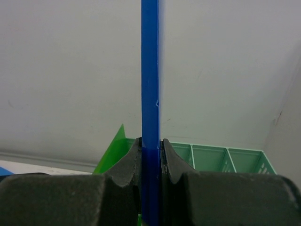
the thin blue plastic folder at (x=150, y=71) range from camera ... 9.9cm
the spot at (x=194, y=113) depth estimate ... 58.3cm
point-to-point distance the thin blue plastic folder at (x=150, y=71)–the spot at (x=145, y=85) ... 0.8cm
